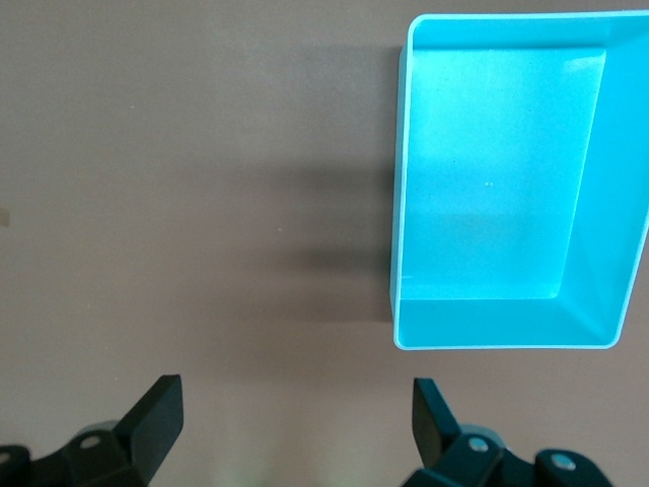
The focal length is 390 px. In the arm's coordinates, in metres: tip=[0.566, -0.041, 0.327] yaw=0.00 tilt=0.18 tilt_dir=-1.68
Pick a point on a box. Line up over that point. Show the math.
Box: at (487, 327)
Where the gripper would land: (320, 216)
Offset right in the image ≈ 0.193 m
Offset up in the image ≈ -0.117 m
Image right, in the arm's axes = (cos(yaw), sin(yaw)) = (cos(0.00), sin(0.00)) = (1.000, 0.000)
Image up, in the arm's axes = (-sin(yaw), cos(yaw)) = (0.000, 1.000)
Move = offset right · image right + offset up · image up = 0.193 · (1.000, 0.000) + (-0.117) · (0.000, 1.000) = (0.193, -0.117) m
Target = tip + move = (0.566, -0.041) + (0.193, -0.117) = (0.759, -0.158) m
Distance to move = √(0.193² + (-0.117)²) = 0.226 m
Lined up to begin with (within 0.02 m)? 0.226 ≥ 0.02, so no
